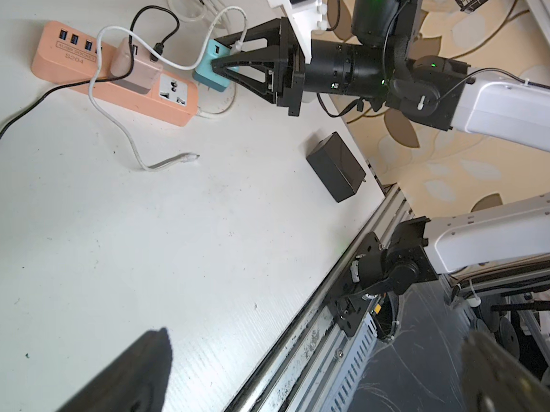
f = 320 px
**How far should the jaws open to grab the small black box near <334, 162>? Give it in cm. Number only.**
10.4

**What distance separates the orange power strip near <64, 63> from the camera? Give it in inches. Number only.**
12.3

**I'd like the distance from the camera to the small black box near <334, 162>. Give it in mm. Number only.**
557

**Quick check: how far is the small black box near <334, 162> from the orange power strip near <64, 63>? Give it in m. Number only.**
0.382

